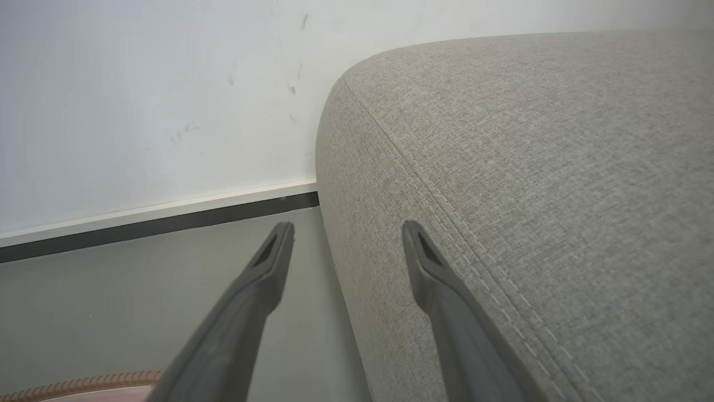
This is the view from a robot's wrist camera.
the camera and the spot at <498, 210> more than 8 centimetres apart? Answer yes or no. -> Yes.
the spot at <324, 368> further from lens than the spot at <310, 204>
Answer yes or no. -> No.
How far from the camera would you say the spot at <519, 150> is? [centimetres] -> 12.8 centimetres.
From the camera, how far is the spot at <524, 343>? [centimetres] -> 9.0 centimetres.
How far is the spot at <519, 150> to the spot at <310, 204>? [centimetres] -> 46.5 centimetres.
Q: distance between the spot at <220, 193> and the spot at <324, 368>? [centimetres] -> 35.9 centimetres.
